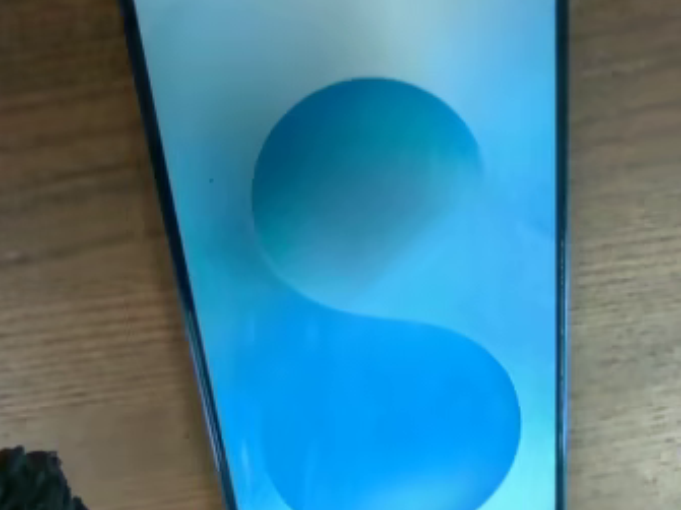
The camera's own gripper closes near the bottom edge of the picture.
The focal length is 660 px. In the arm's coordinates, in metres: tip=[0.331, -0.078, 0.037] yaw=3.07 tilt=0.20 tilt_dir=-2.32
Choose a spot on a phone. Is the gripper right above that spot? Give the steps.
Phone: at (346, 29)
Spot straight below the gripper: (356, 365)
Error right in the image ≈ -0.002 m
Error up in the image ≈ 0.063 m
Image right, in the arm's axes = (cos(yaw), sin(yaw)) = (cos(3.07), sin(3.07)) = (-0.997, 0.072)
Image up, in the arm's axes = (-sin(yaw), cos(yaw)) = (-0.072, -0.997)
Move = error right * image right + error up * image up = -0.002 * (-0.997, 0.072) + 0.063 * (-0.072, -0.997) = (-0.003, -0.063) m
New position = tip + move = (0.331, -0.078) + (-0.003, -0.063) = (0.328, -0.141) m
Length of the move = sqrt((-0.003)^2 + (-0.063)^2) = 0.063 m
Lined up (within 0.02 m)? 0.063 >= 0.02, so no
